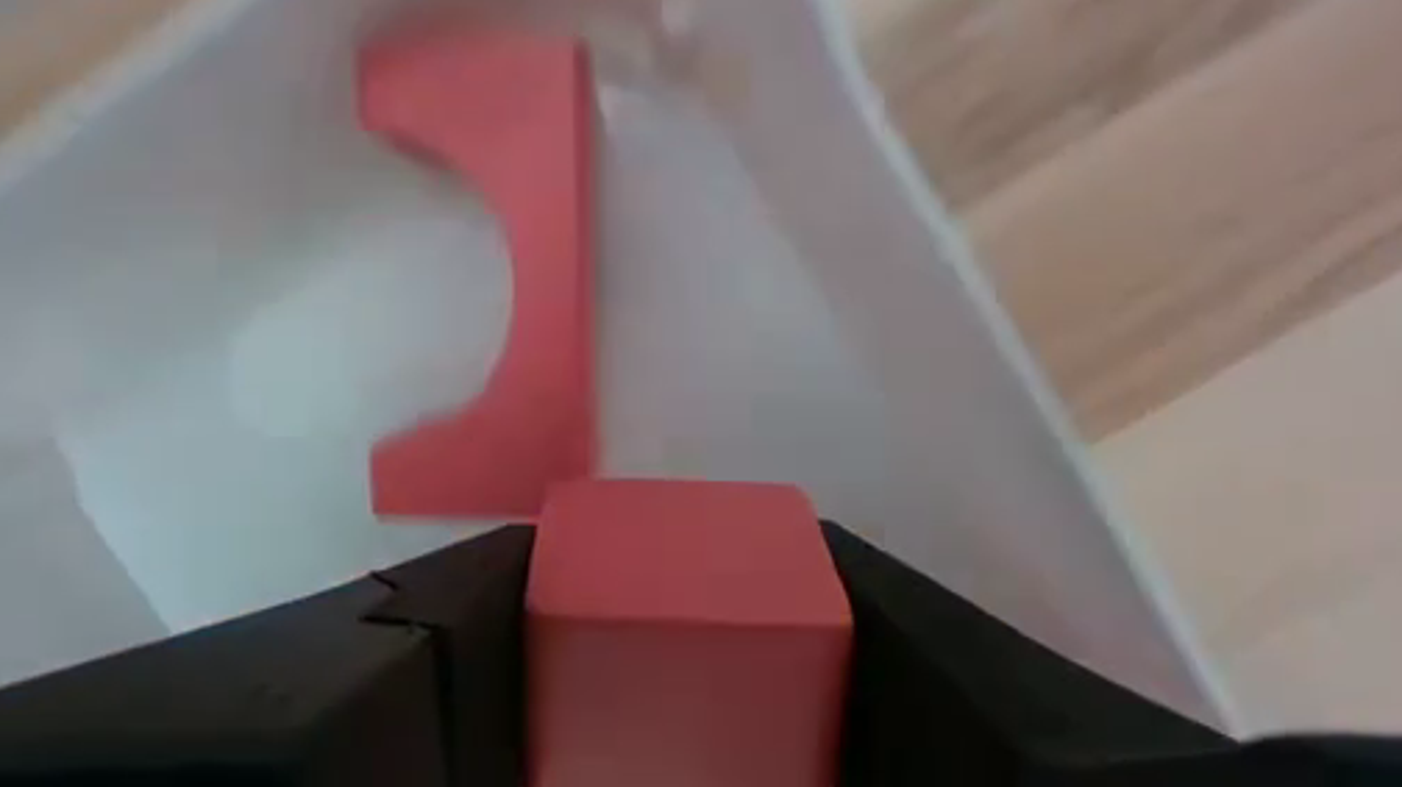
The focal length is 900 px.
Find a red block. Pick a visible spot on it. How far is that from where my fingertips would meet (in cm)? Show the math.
Where the fingertips would meet: at (666, 569), depth ≈ 11.0 cm
Red block: at (688, 596), depth ≈ 8.3 cm
Ahead = object depth − fingertip depth = 8.3 − 11.0 = -2.7 cm
Right of the fingertips ≈ 0.0 cm
Down from the fingertips ≈ -0.2 cm
Straight-line distance = √(ahead² + right² + down²) = √((-2.7)² + 0.0² + (-0.2)²) = 2.7 cm
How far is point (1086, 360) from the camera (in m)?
0.154
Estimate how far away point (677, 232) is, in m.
0.153
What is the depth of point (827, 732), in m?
0.083
